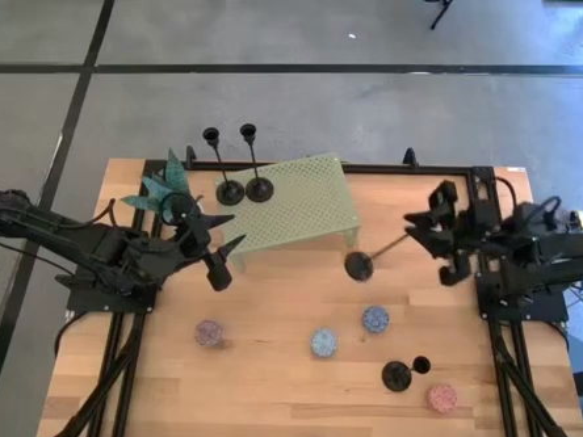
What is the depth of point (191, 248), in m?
0.714
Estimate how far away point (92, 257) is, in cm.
68.5
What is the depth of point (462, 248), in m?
0.719
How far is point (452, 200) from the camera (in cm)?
74.1
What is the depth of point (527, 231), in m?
0.659
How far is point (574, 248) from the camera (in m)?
0.735
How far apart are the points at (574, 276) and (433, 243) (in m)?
0.357
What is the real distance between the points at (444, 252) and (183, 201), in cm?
47.2
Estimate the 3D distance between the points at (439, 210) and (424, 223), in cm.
3.6
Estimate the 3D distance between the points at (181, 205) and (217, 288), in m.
0.165
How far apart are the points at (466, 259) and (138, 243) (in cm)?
51.5
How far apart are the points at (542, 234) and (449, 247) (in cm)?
14.0
